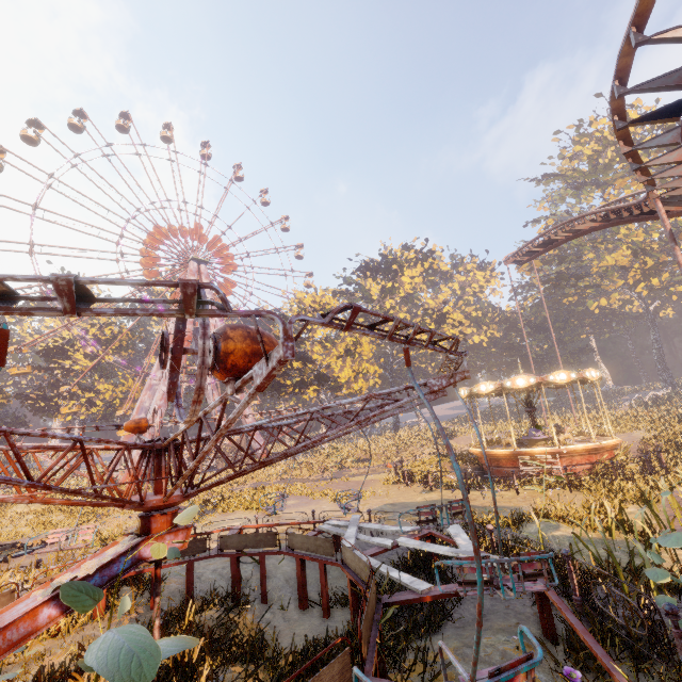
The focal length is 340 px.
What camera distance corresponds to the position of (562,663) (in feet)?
15.8

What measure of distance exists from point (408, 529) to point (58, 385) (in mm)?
53622

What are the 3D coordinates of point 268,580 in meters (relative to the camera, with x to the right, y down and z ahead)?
(-1.90, 6.23, 8.88)

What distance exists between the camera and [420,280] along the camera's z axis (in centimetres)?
5497

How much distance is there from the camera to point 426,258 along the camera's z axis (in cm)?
5334

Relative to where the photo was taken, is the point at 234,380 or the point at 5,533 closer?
the point at 234,380

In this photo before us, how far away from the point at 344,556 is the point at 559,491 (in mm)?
11943

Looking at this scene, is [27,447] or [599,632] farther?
[599,632]

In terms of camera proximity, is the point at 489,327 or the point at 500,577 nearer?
the point at 500,577

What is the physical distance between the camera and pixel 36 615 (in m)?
4.00

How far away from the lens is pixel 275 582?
8836 mm

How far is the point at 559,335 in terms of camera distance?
5766cm

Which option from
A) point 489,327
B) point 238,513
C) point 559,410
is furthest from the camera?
point 489,327

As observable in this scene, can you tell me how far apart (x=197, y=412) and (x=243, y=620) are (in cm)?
732

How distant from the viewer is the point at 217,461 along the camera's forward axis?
40375 millimetres

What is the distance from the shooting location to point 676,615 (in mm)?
4219

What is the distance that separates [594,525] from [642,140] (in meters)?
61.6

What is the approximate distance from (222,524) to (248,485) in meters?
16.1

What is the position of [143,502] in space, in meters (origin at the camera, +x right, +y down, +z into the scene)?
(-2.86, 2.34, 4.94)

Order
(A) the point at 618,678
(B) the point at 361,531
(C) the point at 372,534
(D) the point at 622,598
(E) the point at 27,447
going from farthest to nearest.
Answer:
(B) the point at 361,531
(C) the point at 372,534
(D) the point at 622,598
(E) the point at 27,447
(A) the point at 618,678

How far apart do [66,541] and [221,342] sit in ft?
63.9

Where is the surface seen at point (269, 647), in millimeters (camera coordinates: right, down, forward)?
(-1215, 5177, 5762)

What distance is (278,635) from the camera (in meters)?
6.81
